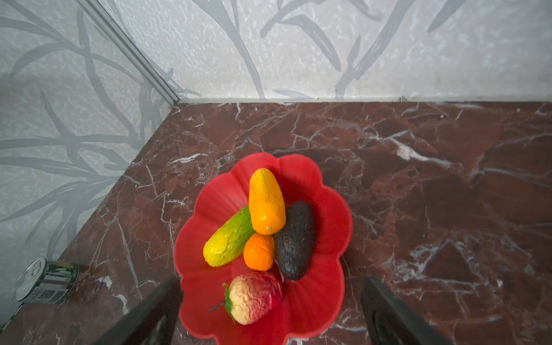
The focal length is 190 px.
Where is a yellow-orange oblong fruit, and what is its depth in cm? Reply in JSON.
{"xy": [267, 207], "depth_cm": 23.5}
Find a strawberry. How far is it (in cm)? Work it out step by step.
Location: (254, 291)
Edges: (227, 310), (277, 280)
Span in the image = sqrt((277 - 227)^2 + (310 - 280)^2) = 58 px
True span: about 6.6 cm
Depth = focal length * true span / span in the image = 190 * 6.6 / 58 = 21.6 cm
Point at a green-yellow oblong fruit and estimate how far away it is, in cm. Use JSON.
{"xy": [225, 246], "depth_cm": 27.4}
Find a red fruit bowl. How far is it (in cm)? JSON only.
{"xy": [307, 312], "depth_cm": 21.2}
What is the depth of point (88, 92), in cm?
54.2
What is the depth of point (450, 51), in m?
0.285
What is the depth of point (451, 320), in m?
0.193
